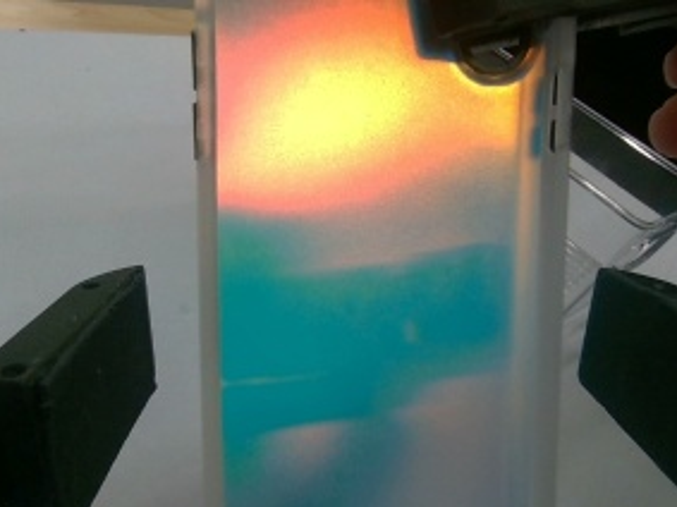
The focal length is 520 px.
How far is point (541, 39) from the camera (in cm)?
10.5
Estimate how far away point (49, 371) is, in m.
0.065
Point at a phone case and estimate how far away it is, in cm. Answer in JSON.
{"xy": [381, 173], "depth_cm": 10.5}
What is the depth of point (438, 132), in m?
0.106
